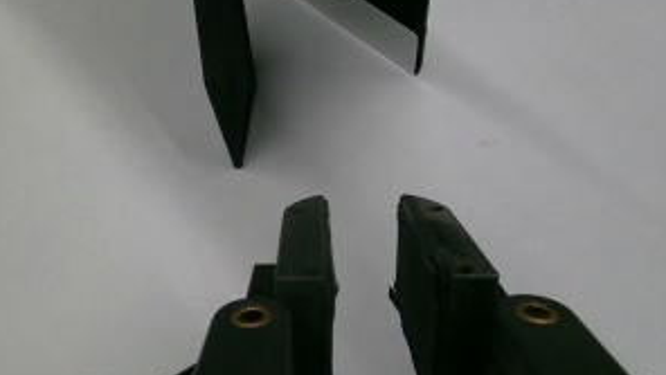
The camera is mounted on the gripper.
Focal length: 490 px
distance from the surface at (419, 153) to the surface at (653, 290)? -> Approx. 3.9 inches.
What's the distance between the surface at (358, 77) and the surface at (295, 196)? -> Approx. 2.6 inches.
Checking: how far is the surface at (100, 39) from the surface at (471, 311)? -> Approx. 8.3 inches.
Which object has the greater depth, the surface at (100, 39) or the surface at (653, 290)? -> The surface at (100, 39).
